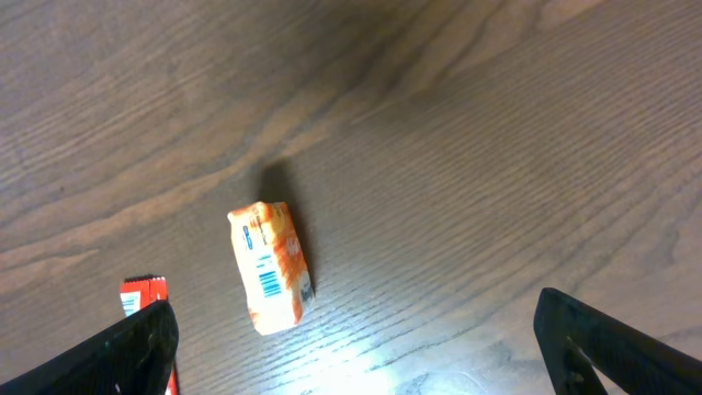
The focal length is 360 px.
[request] So how long's the small orange tissue pack in inches?
[reply] 2.9in.
[request] Range to the red packet at column 143, row 290 in inches?
[reply] 10.5in.
[request] need distance the small orange tissue pack at column 271, row 263 to the red packet at column 143, row 290
Report lengths in inches.
[reply] 5.1in.
